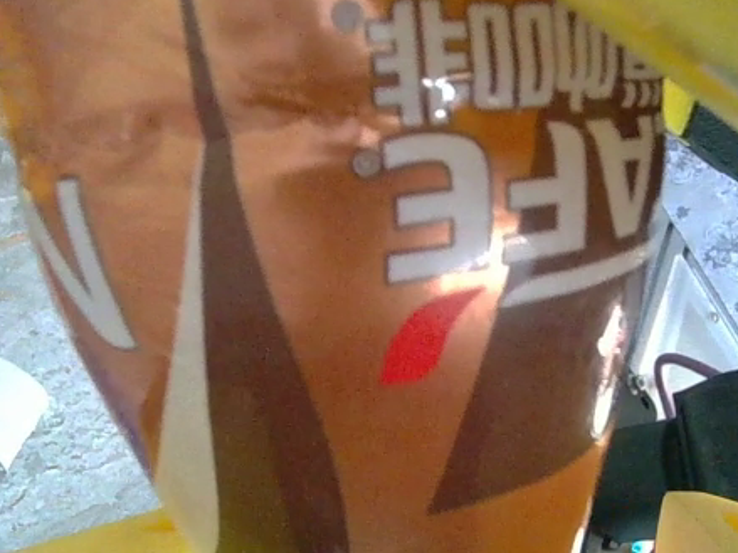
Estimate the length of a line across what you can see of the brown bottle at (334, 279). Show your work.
Actual span ≈ 4.7 cm
Opposite edges: (51, 279), (639, 279)
Span in pixels = 639 − 51 = 588 px
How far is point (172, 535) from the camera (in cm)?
7.6
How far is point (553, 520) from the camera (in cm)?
5.9
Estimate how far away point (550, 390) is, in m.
0.053
